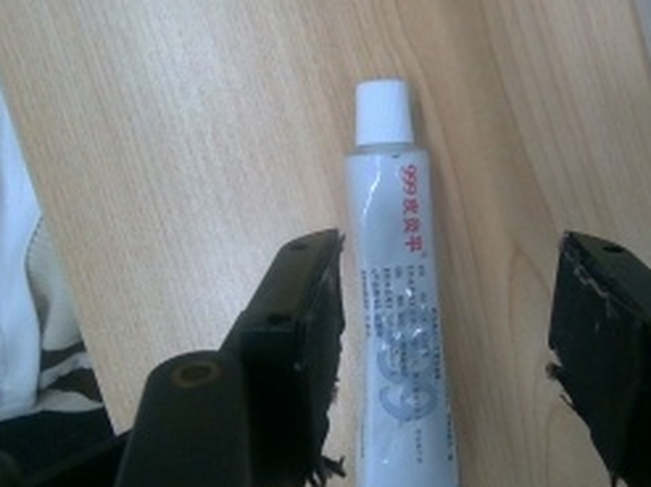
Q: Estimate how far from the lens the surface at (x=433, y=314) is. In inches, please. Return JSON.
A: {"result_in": 5.8}
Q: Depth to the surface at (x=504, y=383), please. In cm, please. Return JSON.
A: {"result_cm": 15.9}
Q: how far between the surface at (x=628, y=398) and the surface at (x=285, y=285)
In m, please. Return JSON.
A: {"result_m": 0.051}
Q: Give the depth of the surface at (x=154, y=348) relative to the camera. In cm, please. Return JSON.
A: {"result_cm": 17.2}
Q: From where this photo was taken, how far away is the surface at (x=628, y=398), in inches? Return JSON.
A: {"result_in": 2.8}
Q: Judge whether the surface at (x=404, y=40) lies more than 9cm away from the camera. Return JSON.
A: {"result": true}
